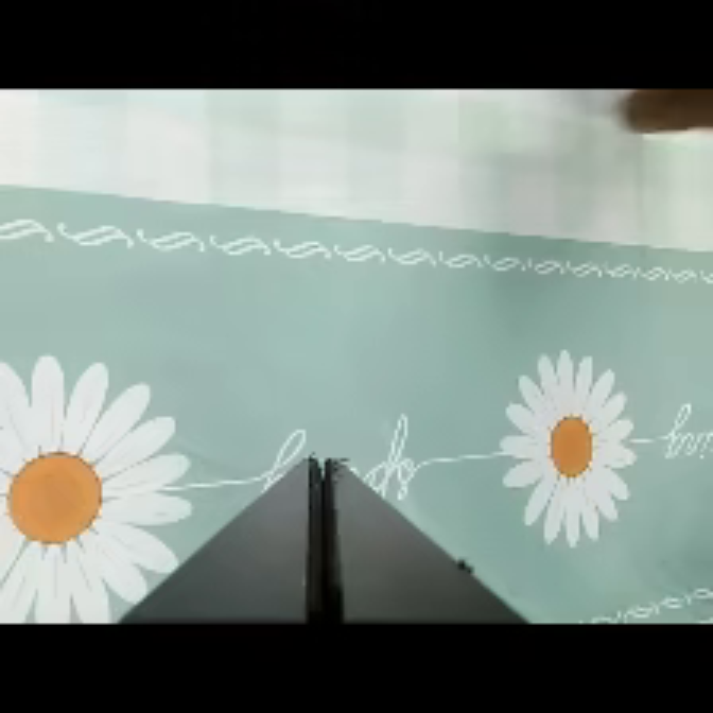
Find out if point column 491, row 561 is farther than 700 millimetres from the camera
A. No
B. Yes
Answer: A
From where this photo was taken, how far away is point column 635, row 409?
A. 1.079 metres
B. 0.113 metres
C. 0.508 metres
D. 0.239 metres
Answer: C
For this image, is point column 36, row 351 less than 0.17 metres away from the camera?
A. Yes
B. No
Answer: B
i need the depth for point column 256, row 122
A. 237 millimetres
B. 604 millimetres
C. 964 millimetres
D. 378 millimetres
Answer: D
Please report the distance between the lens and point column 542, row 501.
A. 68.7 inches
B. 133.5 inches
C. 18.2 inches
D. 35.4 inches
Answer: C
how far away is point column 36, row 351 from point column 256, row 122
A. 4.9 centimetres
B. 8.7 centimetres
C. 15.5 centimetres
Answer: C
